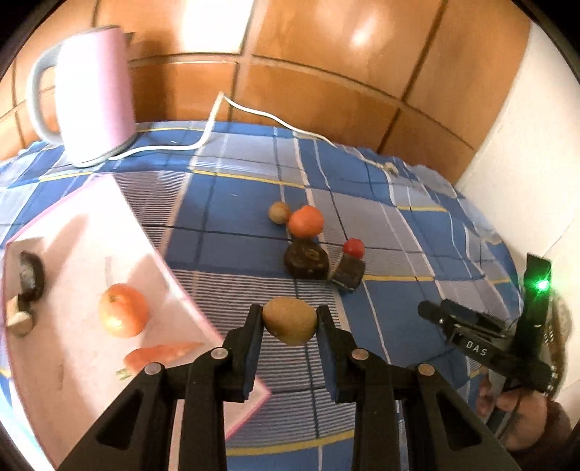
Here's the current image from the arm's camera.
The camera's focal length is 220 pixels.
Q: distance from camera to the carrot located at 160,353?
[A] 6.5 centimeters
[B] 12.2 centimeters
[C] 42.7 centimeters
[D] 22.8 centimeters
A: B
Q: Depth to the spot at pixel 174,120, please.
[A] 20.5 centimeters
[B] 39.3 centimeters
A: B
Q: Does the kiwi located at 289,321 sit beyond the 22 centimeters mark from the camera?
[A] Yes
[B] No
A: B
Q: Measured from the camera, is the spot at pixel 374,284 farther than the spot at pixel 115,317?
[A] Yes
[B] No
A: A
